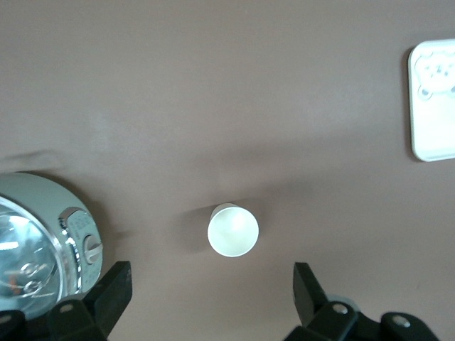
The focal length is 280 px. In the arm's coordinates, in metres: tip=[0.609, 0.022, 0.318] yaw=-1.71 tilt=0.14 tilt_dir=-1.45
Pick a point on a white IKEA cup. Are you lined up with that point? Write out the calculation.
White IKEA cup: pixel (232, 231)
Spot straight below the gripper: (200, 199)
Offset right in the image ≈ 0.047 m
Offset up in the image ≈ -0.039 m
Image right, in the arm's axes = (cos(yaw), sin(yaw)) = (cos(-1.71), sin(-1.71)) = (-0.139, -0.990)
Image up, in the arm's axes = (-sin(yaw), cos(yaw)) = (0.990, -0.139)
Move = offset right · image right + offset up · image up = 0.047 · (-0.139, -0.990) + (-0.039) · (0.990, -0.139) = (-0.045, -0.041) m
Target = tip + move = (0.609, 0.022) + (-0.045, -0.041) = (0.564, -0.019) m
Length of the move = √((-0.045)² + (-0.041)²) = 0.061 m
Lined up (within 0.02 m)? 0.061 ≥ 0.02, so no
